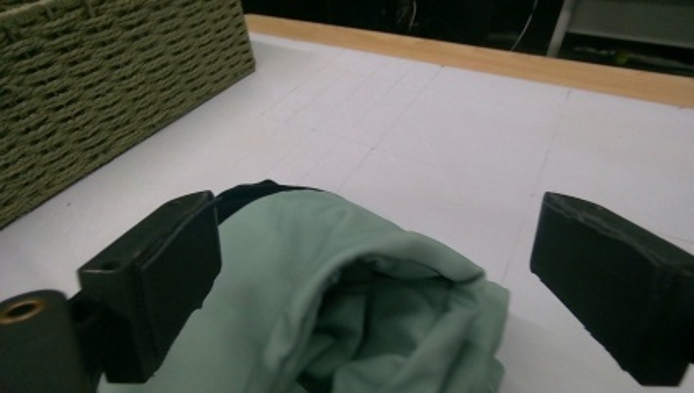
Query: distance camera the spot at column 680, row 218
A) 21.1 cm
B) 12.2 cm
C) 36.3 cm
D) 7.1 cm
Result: A
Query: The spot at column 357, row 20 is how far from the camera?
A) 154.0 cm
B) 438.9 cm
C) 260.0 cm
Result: A
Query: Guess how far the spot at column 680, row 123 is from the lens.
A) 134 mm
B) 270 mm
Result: B
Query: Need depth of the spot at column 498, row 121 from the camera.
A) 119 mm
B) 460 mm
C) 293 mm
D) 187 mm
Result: C
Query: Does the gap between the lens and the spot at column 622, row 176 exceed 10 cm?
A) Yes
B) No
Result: A
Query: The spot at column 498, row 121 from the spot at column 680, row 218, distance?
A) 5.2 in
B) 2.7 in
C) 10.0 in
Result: A
